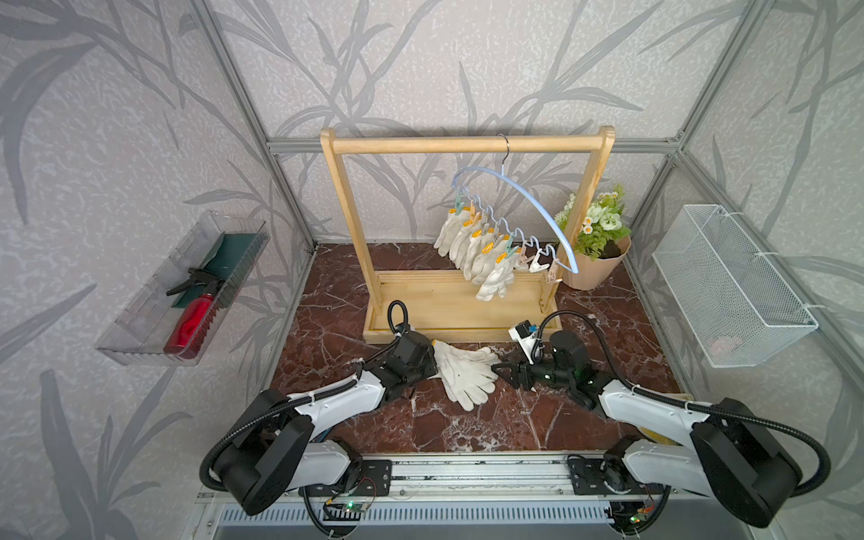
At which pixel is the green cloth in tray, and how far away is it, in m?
(225, 262), 0.738 m
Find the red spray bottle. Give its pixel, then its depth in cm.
(187, 336), 57.1 cm
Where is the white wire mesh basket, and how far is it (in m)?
(745, 315), 0.626 m
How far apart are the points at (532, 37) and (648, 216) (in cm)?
70.6
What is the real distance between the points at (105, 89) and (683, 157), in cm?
128.1
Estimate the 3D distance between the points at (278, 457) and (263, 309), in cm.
68.0
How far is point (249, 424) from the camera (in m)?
0.417
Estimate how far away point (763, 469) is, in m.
0.426
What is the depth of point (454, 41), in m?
0.783
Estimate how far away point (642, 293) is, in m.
1.124
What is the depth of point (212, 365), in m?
0.780
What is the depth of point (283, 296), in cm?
109.7
